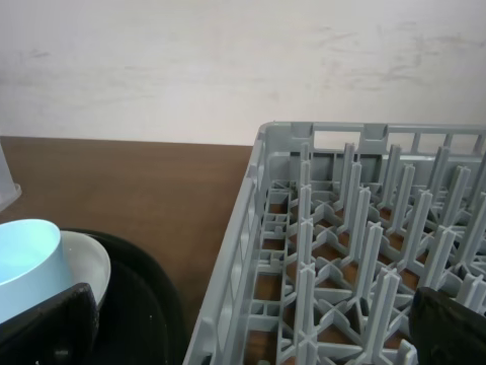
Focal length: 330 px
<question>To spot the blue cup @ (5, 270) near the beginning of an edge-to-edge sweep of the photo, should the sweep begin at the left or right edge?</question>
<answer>left</answer>
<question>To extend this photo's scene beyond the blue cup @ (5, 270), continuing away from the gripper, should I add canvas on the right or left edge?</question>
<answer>left</answer>
